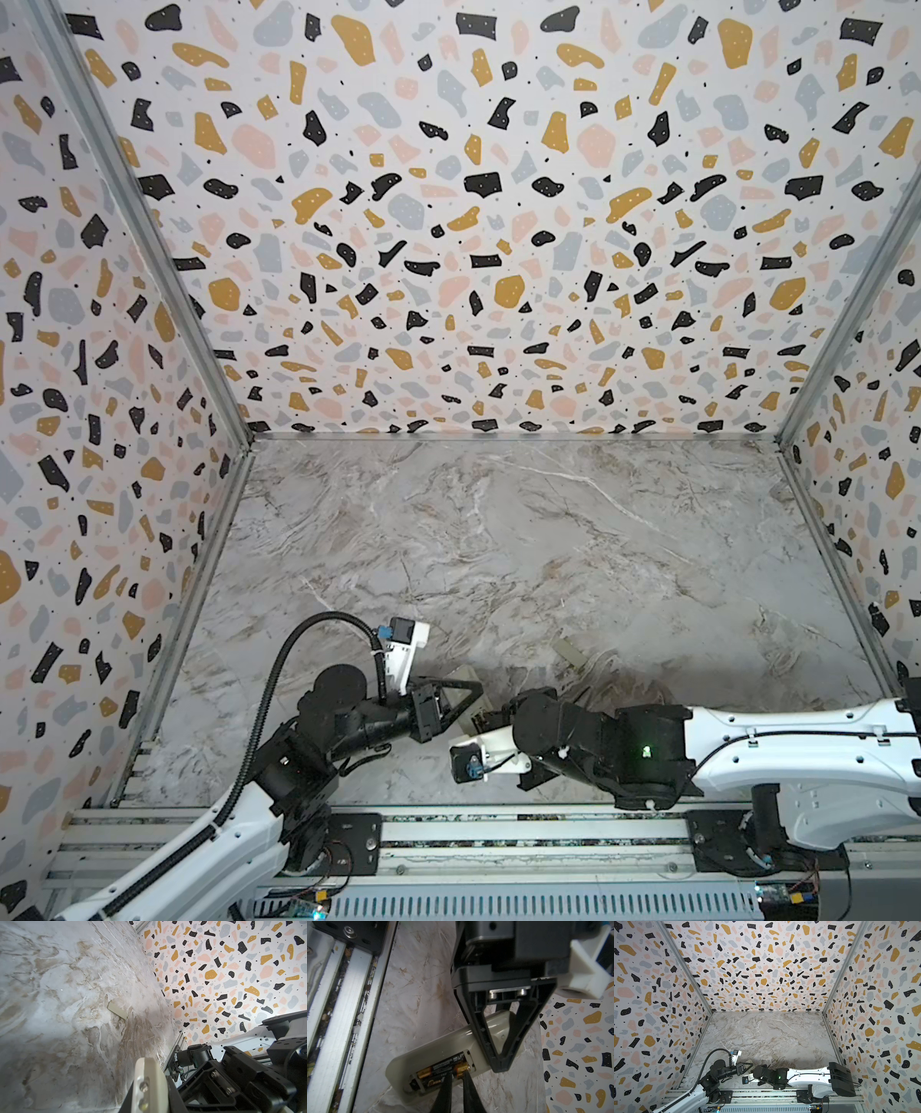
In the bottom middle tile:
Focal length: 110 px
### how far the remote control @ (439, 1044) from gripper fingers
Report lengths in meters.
0.031 meters.

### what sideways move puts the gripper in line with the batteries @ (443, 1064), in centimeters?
1.2 centimeters left.

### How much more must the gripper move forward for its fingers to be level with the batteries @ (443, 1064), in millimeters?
7 millimeters.

